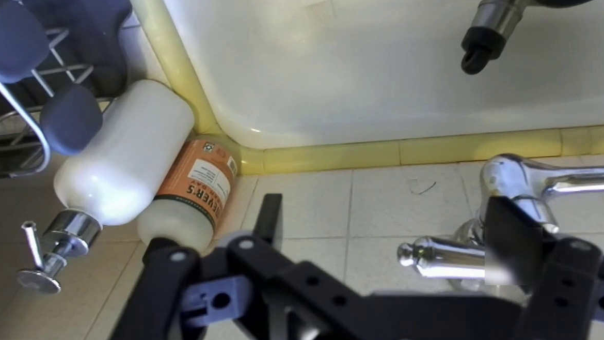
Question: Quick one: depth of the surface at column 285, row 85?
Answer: 46.3 centimeters

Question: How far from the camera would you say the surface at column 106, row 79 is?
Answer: 34.3 centimeters

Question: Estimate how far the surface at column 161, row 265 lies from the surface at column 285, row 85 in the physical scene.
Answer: 38.1 centimeters

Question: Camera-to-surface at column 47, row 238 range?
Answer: 26.5 centimeters

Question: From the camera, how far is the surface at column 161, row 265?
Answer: 10.4 centimeters

